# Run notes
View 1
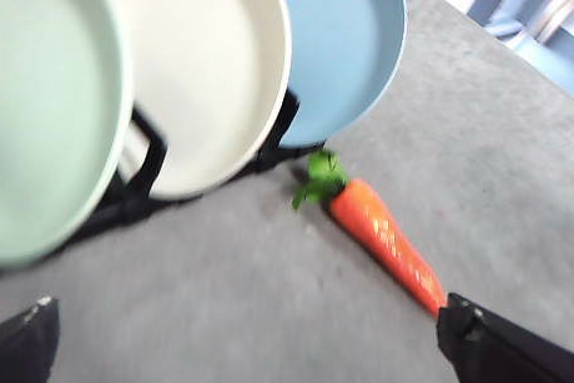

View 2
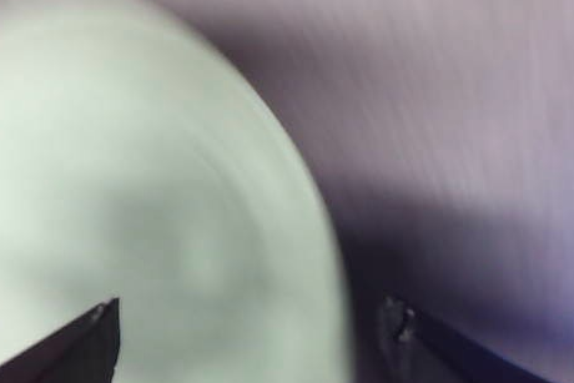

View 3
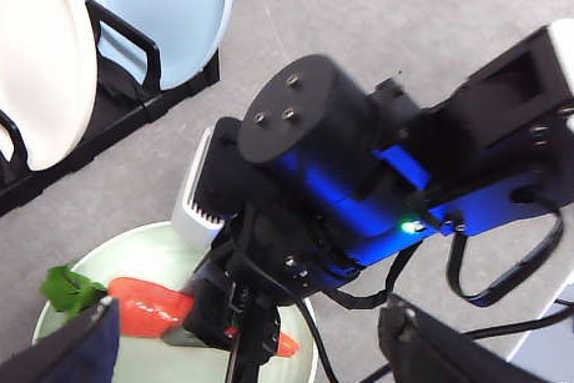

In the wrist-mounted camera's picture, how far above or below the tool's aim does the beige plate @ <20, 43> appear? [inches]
up by 1
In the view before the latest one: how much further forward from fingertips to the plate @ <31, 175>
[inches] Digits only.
3
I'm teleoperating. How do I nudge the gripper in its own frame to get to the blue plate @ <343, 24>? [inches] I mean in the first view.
right by 3; up by 2; forward by 17
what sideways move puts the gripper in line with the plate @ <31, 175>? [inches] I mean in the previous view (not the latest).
left by 3
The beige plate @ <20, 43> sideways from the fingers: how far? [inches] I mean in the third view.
left by 8
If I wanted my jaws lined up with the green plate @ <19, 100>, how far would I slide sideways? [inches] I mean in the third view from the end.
left by 6
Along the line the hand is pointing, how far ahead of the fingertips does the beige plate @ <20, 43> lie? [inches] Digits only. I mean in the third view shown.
15
